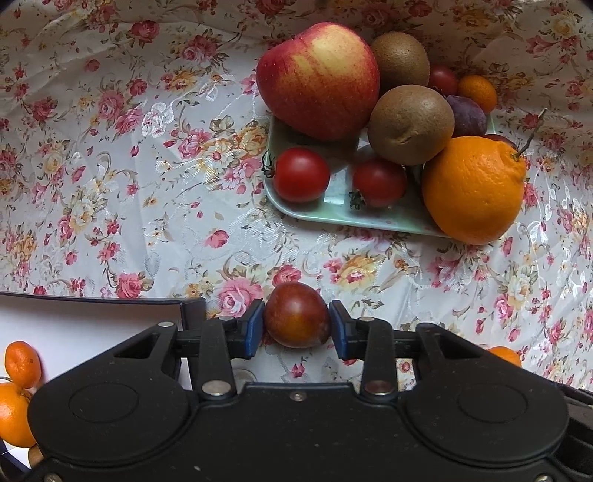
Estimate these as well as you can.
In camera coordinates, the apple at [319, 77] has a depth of 11.8 centimetres.
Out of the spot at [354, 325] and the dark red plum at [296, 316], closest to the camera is the spot at [354, 325].
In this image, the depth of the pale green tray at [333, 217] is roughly 16.8 centimetres.
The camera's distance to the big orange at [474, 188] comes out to 12.2 centimetres.
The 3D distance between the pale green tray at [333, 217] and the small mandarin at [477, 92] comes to 16.0 centimetres.
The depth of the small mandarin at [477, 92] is 16.2 centimetres.
